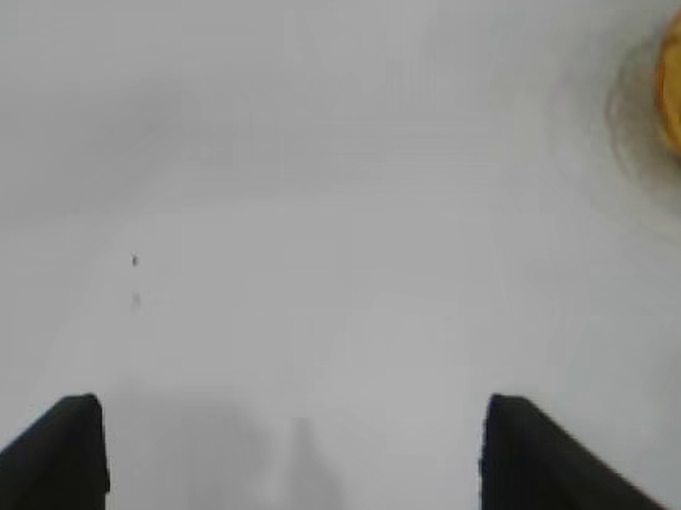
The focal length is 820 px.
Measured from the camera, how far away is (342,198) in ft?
1.057

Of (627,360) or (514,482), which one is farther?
(627,360)

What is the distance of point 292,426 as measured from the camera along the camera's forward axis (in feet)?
0.965

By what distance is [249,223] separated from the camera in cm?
31.8

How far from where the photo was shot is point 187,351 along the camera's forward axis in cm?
30.1

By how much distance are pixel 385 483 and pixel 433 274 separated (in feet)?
0.259

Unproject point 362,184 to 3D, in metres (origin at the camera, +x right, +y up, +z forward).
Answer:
(0.009, 0.028, 0.324)

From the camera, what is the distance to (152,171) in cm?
32.3

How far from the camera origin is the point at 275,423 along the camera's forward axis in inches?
11.58

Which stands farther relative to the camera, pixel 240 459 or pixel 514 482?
pixel 240 459

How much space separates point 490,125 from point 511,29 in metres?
0.045

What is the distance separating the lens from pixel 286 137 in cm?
33.0

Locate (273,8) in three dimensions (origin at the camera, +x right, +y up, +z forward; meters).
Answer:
(-0.028, 0.104, 0.348)

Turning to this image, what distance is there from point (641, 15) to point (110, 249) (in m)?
0.237

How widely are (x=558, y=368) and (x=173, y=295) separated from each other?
14.5cm

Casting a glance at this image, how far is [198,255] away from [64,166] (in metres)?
0.066

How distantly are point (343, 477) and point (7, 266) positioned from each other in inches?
5.88

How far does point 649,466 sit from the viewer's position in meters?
0.294

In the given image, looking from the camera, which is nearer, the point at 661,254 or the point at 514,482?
the point at 514,482

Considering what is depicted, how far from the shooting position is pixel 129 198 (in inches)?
12.58

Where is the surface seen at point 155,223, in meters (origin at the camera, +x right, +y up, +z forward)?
(-0.072, 0.012, 0.316)
